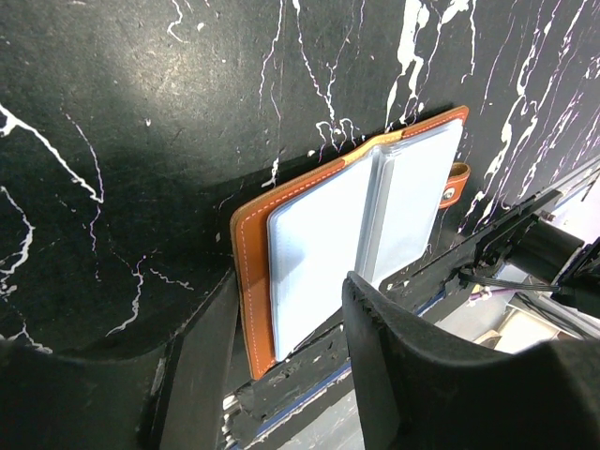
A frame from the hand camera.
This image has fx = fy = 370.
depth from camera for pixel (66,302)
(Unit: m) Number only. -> 0.115
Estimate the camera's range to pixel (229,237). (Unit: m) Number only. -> 0.146
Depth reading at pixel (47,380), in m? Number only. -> 0.040
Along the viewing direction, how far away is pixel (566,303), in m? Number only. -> 0.391
